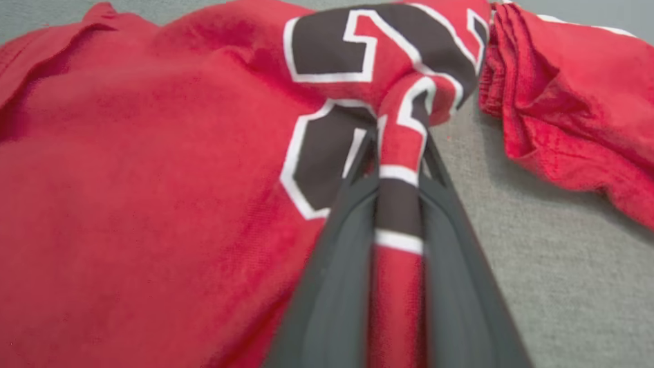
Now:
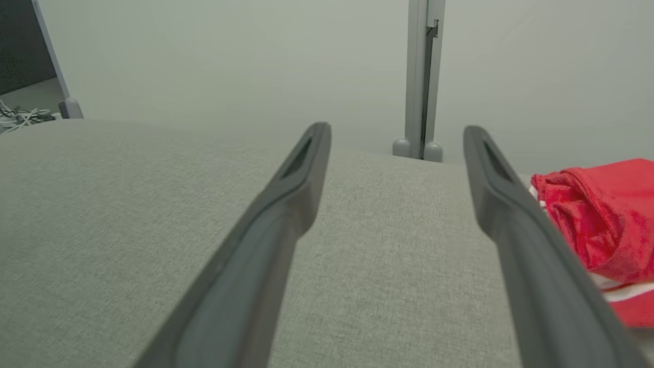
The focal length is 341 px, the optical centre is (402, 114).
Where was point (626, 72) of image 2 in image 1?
out of view
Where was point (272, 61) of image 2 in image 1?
out of view
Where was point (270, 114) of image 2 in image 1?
out of view
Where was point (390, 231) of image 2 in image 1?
hidden
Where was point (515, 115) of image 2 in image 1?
out of view
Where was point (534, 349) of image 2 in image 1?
on the gripper
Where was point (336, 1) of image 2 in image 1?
out of view
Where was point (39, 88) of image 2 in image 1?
out of view
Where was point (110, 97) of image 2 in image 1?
out of view
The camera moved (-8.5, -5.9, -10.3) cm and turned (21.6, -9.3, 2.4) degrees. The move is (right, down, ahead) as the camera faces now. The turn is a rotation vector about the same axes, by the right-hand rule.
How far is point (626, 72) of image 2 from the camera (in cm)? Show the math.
Match in image 1: out of view, so can't triangulate
Depth: about 60.3 cm
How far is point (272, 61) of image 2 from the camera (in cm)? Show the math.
Match in image 1: out of view, so can't triangulate
Depth: about 75.7 cm
